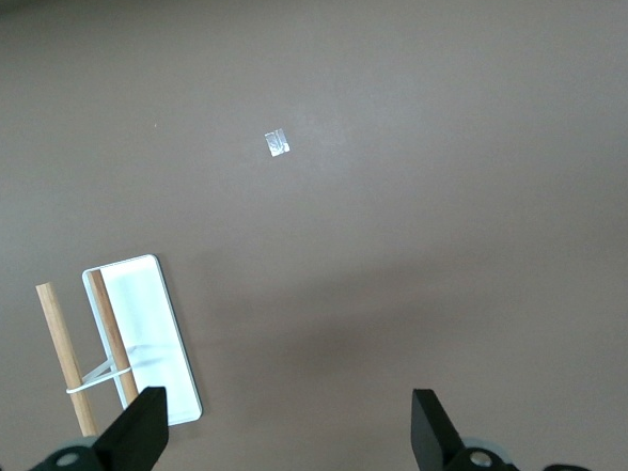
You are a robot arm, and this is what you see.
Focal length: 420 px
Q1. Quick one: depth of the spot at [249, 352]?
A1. From where the picture was taken, the spot at [249, 352] is about 22.3 inches away.

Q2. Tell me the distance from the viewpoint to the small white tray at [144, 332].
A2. The camera is separated from the small white tray at [144, 332] by 22.3 inches.

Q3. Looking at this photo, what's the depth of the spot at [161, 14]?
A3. Looking through the camera, the spot at [161, 14] is about 20.9 inches away.

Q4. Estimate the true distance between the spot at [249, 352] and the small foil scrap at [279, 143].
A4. The distance separating the spot at [249, 352] and the small foil scrap at [279, 143] is roughly 11.2 inches.

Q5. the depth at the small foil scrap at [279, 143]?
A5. The distance between the camera and the small foil scrap at [279, 143] comes out to 21.2 inches.

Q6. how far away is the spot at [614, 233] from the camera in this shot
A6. Measured from the camera, the spot at [614, 233] is 20.7 inches away.

